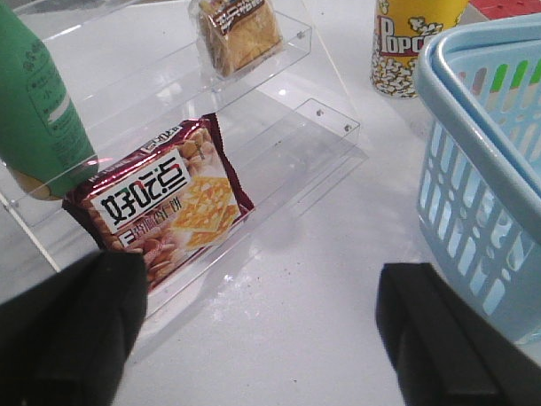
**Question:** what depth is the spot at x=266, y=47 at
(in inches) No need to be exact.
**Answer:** 18 inches

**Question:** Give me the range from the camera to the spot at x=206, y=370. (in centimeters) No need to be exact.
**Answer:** 37 centimeters

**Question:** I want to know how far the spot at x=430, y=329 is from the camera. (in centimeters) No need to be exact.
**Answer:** 8 centimeters

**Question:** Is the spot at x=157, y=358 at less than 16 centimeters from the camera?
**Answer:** no

